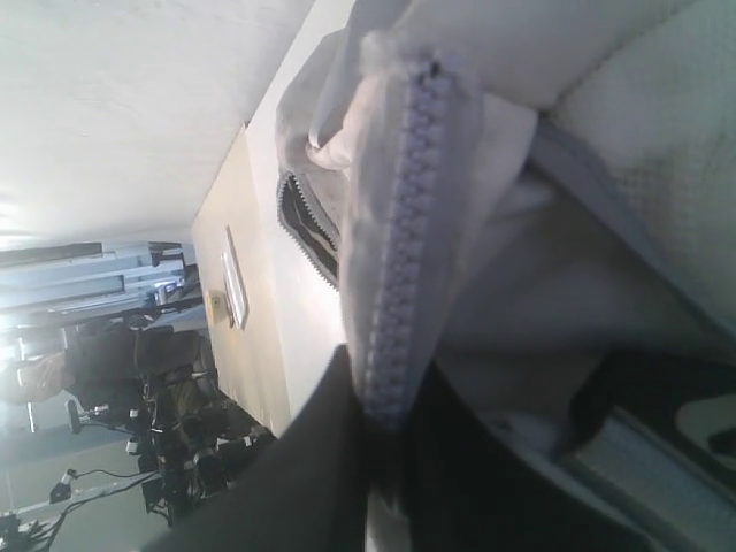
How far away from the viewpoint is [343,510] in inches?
2.51

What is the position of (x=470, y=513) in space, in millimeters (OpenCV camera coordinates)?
(11, 29, 62)

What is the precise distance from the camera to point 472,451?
0.077 meters

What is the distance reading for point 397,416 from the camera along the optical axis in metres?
0.091

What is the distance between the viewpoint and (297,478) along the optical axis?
7.2 centimetres

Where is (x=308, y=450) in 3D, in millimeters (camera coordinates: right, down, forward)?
(-8, 28, 79)

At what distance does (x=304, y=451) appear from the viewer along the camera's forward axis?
7.9cm

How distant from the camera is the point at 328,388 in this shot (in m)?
0.098

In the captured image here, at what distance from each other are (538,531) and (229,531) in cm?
3.2

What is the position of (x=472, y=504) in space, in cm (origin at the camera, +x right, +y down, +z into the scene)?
(1.2, 2.9, 6.4)

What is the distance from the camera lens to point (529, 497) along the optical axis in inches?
2.58

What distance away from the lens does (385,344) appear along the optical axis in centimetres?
9.0

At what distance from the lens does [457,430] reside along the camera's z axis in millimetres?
83
